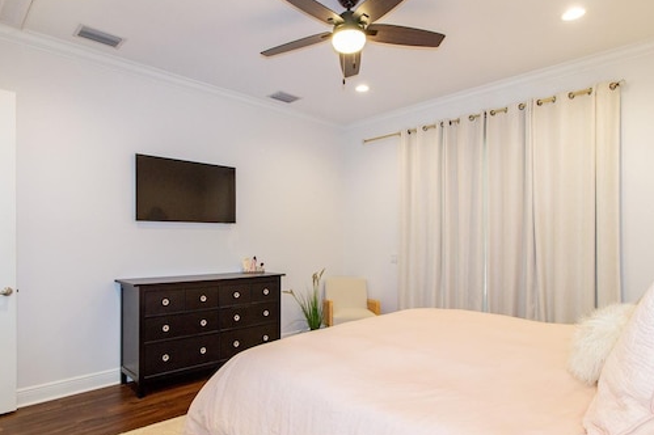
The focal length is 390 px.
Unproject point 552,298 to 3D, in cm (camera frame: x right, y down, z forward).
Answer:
(198, 73, 368)

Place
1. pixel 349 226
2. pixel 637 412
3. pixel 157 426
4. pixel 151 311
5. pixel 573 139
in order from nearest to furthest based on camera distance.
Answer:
pixel 637 412 < pixel 157 426 < pixel 151 311 < pixel 573 139 < pixel 349 226

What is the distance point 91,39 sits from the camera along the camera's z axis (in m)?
2.99

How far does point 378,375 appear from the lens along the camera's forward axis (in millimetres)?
1513

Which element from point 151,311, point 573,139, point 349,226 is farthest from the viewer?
point 349,226

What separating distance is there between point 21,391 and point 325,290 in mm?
3254

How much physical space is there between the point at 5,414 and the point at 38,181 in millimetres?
1720

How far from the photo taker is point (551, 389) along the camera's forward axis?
141cm

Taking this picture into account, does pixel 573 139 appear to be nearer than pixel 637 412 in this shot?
No

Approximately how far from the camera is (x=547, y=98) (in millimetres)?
3872

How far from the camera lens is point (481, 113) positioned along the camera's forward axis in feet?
14.0

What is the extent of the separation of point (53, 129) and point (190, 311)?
1.83 m

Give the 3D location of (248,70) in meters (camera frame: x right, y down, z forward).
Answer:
(-0.73, -1.34, 3.64)

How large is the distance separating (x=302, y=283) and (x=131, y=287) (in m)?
2.22

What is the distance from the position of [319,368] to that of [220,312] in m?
2.17

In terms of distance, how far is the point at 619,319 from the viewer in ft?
4.91

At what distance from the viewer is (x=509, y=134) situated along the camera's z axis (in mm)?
4075

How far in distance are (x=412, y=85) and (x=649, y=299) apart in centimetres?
342

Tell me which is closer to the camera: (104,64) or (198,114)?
(104,64)

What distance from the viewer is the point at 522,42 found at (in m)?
3.34

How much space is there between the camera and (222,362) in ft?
11.4

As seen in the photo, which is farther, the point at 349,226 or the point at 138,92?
the point at 349,226

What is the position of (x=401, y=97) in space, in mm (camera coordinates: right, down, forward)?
(792, -1296, 4481)
